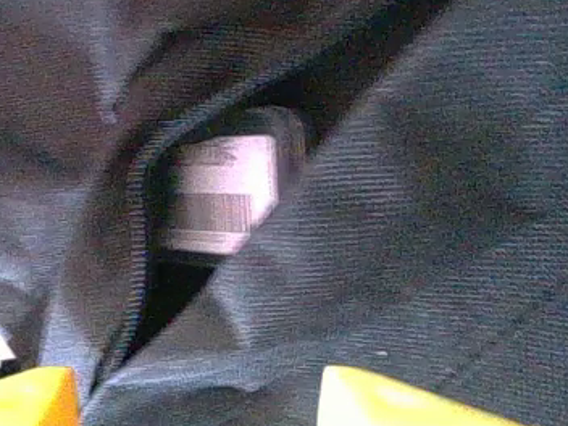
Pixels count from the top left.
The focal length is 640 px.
Question: Pixel [380, 50] — depth? I need it in inches. Answer in JSON.
Answer: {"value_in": 5.4}

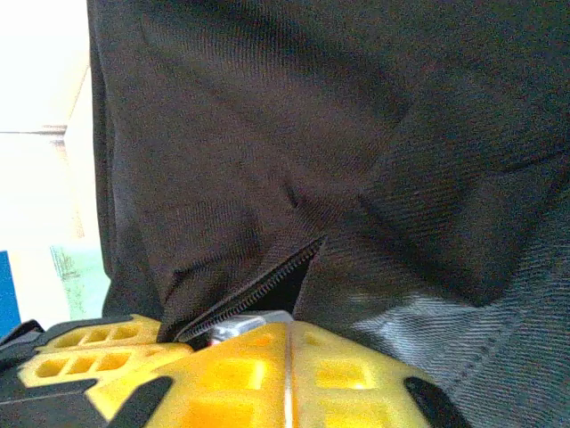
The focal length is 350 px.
Question: Pixel [83, 95] — depth? I need it in inches. Answer in JSON.
Answer: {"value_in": 23.5}

